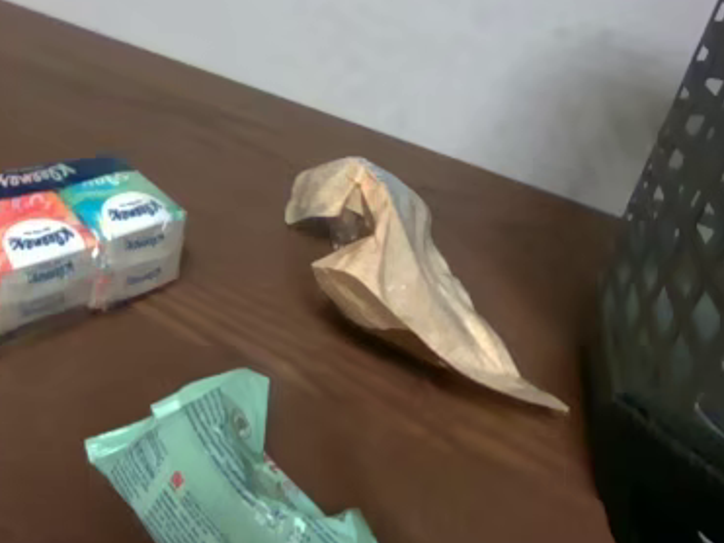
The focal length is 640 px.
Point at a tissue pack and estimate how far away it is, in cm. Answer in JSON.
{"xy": [34, 243], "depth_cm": 29.4}
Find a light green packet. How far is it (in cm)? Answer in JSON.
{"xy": [211, 497], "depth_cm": 22.4}
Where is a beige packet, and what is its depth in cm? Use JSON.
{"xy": [389, 282], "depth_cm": 34.3}
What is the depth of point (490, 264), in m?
0.473
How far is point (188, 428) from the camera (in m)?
0.245
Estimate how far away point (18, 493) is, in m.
0.250
